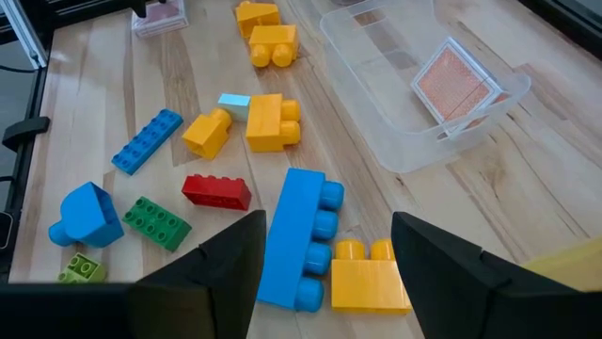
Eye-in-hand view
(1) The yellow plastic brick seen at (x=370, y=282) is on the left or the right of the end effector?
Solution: right
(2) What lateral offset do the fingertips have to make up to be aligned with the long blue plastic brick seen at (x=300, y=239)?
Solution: left 0.011 meters
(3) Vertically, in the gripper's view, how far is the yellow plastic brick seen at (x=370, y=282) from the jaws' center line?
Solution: down 0.115 meters
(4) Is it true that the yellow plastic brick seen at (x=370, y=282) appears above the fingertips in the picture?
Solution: no
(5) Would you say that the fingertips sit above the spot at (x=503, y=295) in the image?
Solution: yes
